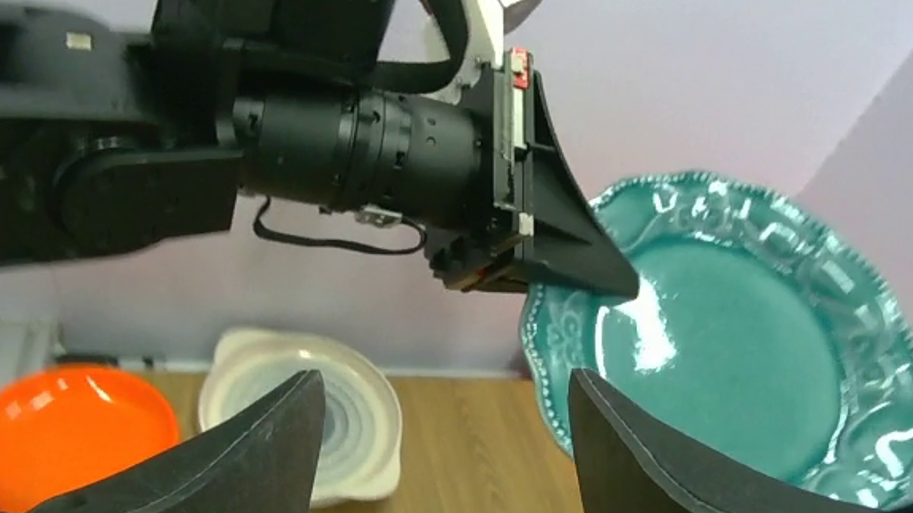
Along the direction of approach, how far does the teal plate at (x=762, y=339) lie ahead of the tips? 0.108 m
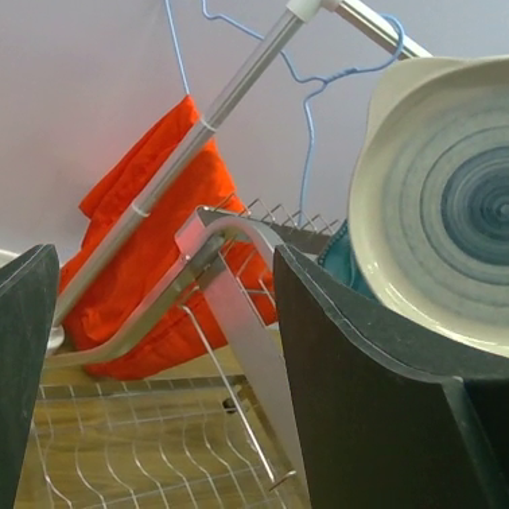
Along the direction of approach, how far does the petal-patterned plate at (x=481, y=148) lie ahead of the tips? 0.145 m
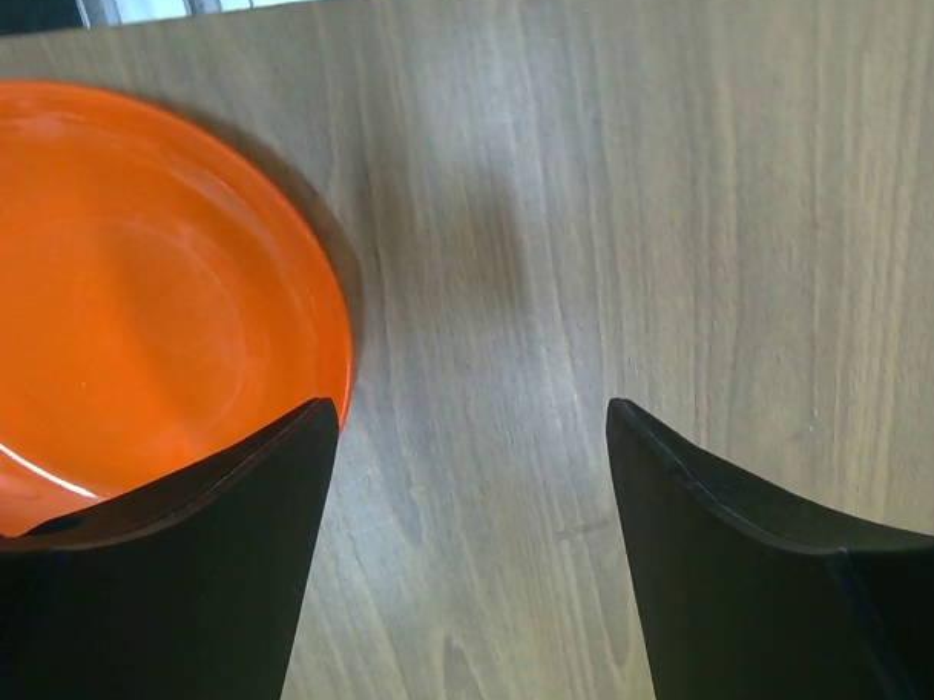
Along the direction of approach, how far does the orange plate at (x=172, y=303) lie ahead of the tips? 0.048 m
